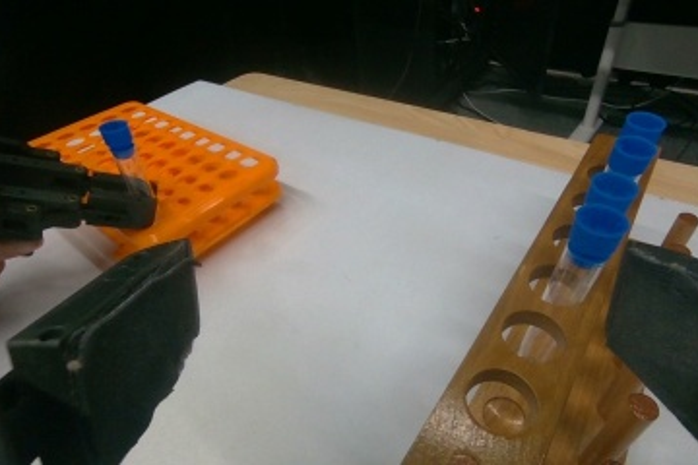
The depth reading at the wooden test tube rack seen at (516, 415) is 20.2 cm.
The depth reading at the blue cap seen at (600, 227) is 14.6 cm.
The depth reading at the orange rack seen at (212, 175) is 33.1 cm.
